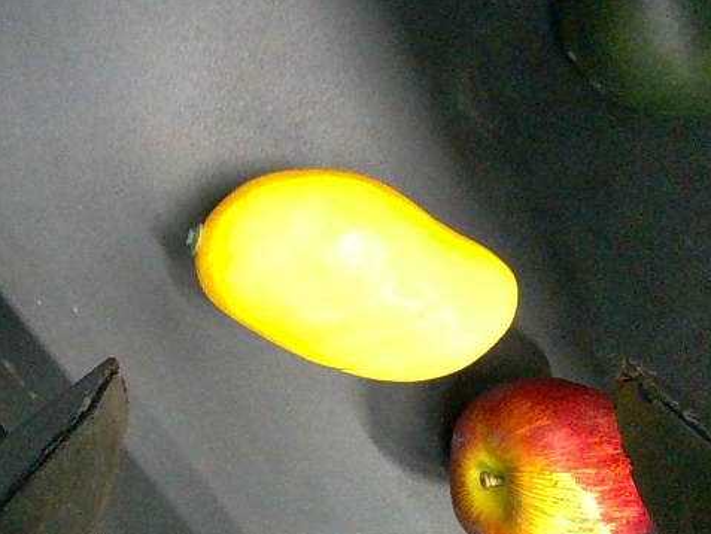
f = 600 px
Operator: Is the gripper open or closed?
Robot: The gripper is open, with its two fingers spread wide apart.
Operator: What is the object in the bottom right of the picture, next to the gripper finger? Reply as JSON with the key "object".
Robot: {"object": "red and yellow apple"}
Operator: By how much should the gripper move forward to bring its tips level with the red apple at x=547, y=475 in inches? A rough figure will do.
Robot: About 2 inches along the axis.
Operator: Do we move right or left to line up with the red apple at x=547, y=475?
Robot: Pretty sure it's right.
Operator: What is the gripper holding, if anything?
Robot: Nothing
